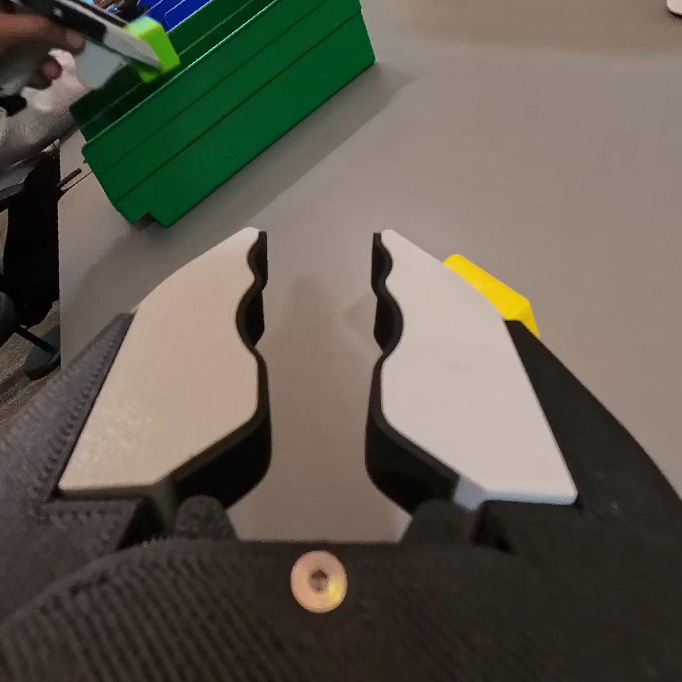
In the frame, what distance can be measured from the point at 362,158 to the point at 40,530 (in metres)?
0.325

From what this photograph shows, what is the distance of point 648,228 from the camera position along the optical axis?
20.6 centimetres

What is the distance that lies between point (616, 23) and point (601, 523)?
1.202 feet

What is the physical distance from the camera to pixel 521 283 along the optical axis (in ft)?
0.719

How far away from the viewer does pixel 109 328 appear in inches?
3.54

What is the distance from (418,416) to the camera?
3.07 inches

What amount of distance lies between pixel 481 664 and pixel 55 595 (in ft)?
0.144

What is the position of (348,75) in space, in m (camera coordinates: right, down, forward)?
(0.007, -0.263, 0.413)

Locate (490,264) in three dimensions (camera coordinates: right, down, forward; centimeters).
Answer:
(7.4, -4.2, 23.3)

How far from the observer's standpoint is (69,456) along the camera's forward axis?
6.9 centimetres

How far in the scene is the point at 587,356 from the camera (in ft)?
0.622

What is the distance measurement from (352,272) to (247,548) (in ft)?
0.746

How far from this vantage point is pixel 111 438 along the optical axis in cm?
7.2

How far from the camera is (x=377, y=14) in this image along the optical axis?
49.6cm

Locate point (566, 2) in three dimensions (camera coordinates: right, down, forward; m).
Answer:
(0.179, -0.271, 0.332)

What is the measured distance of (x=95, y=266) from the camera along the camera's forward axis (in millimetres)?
436
